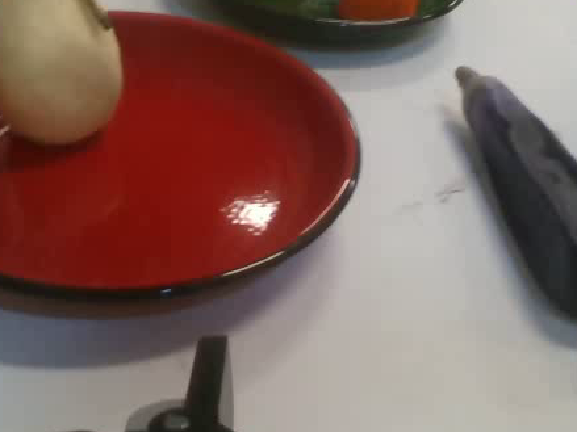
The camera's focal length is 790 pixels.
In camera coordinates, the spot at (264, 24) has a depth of 546 mm.
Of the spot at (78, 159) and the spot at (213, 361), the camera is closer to the spot at (213, 361).
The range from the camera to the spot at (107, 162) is 428 mm.
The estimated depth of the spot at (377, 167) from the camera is 464 mm.
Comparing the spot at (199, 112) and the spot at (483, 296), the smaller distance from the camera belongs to the spot at (483, 296).
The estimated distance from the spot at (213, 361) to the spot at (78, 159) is 288 mm.
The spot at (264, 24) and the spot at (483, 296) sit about 254 mm from each other.
